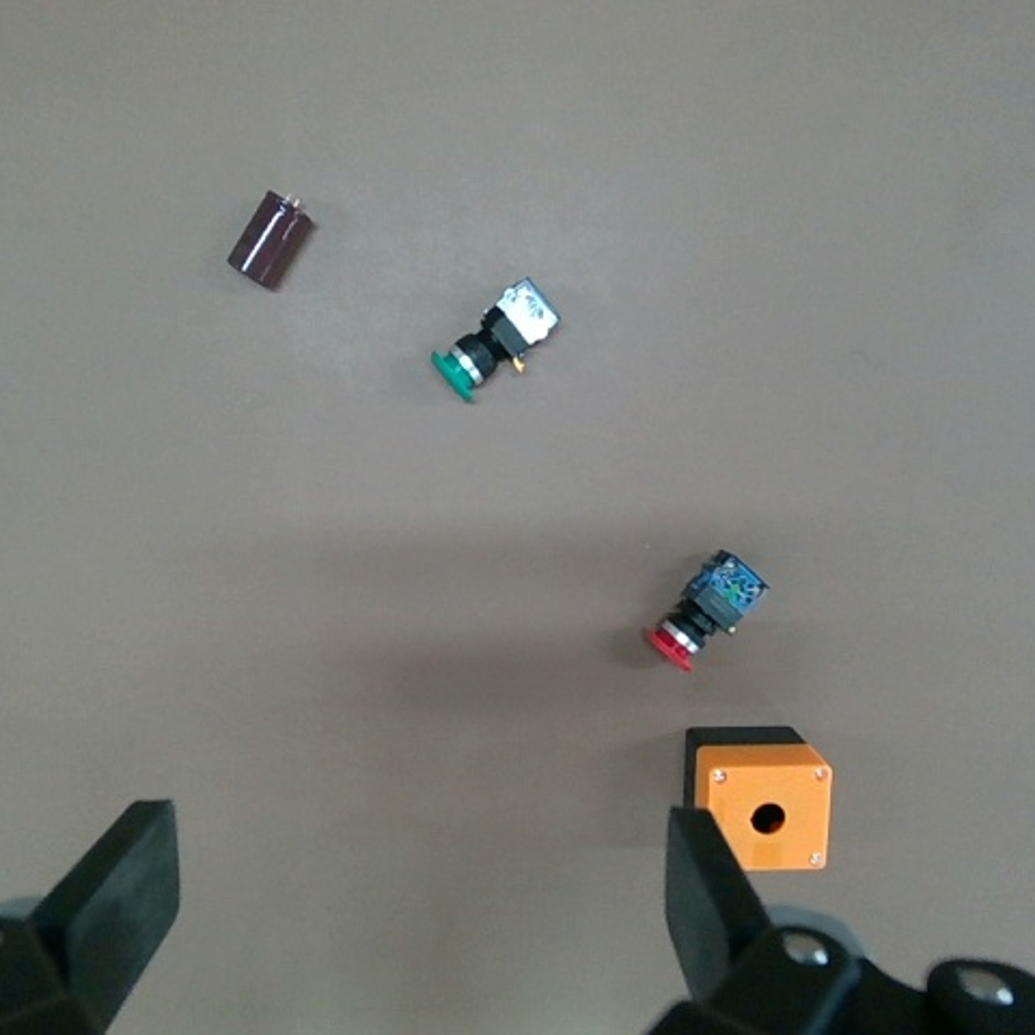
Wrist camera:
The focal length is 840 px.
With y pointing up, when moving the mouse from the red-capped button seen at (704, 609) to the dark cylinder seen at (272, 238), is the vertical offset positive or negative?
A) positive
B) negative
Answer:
A)
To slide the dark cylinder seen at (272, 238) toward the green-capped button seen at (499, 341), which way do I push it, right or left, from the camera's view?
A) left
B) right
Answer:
B)
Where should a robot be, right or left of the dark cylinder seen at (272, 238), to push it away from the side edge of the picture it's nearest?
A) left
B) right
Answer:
A)
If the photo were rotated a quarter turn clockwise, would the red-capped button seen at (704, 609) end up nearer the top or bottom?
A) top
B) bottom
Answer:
B)
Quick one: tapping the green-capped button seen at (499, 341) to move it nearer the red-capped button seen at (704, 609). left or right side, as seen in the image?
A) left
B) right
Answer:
A)
